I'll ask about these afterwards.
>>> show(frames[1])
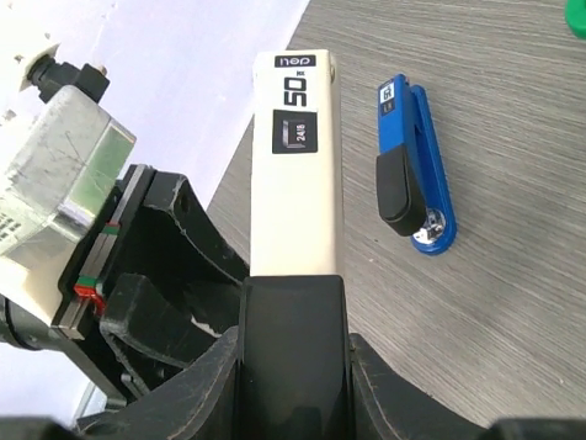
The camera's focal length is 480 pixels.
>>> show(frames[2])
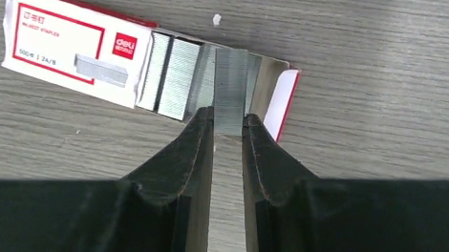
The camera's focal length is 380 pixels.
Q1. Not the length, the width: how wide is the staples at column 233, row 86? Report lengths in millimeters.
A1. 13

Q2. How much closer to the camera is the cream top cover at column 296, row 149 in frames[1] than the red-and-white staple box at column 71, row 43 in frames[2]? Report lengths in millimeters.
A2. 31

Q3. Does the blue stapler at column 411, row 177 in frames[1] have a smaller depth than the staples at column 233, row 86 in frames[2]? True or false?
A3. false

